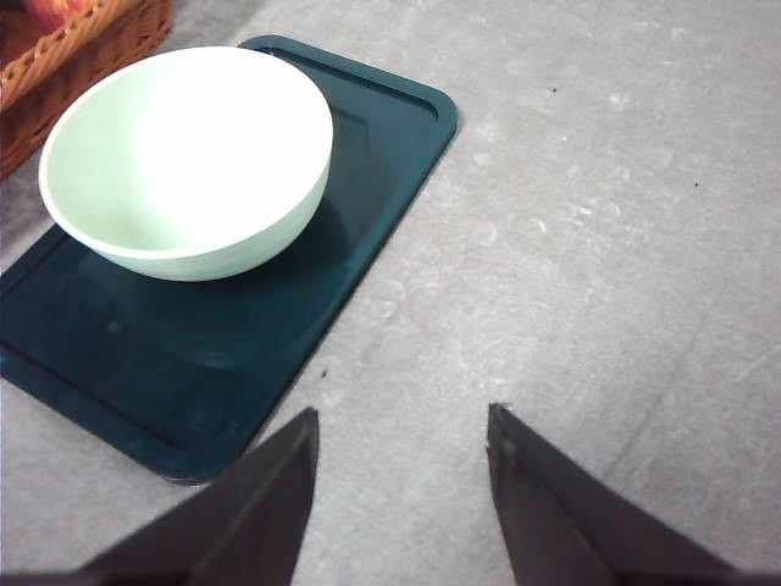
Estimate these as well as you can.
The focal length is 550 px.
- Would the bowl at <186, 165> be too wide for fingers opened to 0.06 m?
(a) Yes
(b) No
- a
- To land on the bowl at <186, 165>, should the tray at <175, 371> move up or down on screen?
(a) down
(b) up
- b
